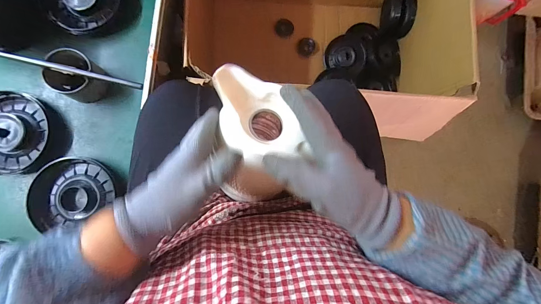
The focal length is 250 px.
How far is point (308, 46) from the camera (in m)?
0.89
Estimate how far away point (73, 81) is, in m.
0.40
